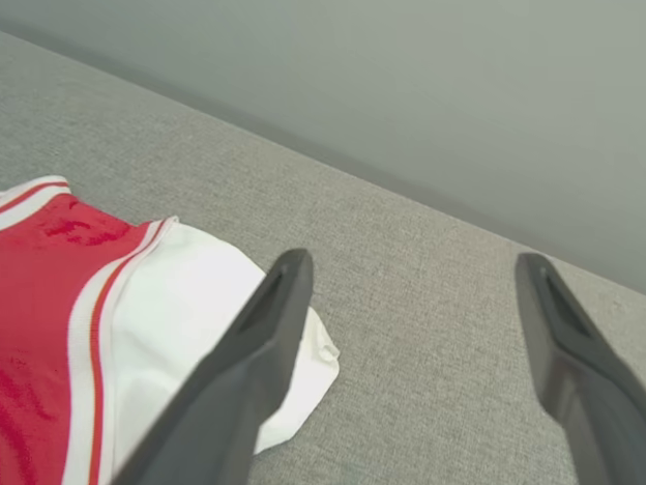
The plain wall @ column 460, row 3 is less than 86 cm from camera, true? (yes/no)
Yes

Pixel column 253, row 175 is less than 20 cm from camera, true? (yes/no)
No

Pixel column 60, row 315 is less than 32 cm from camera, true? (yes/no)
Yes

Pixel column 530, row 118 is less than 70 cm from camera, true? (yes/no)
Yes

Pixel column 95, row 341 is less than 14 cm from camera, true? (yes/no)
No

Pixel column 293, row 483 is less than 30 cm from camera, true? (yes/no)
Yes

